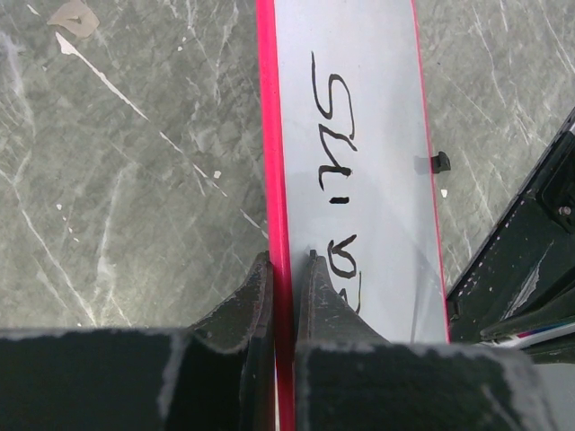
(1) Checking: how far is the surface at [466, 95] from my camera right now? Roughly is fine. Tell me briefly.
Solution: Looks like 44 centimeters.
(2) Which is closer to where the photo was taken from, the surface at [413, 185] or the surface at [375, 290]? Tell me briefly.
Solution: The surface at [375, 290] sits closer.
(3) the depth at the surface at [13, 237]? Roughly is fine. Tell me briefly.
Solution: Somewhere near 31 centimeters.
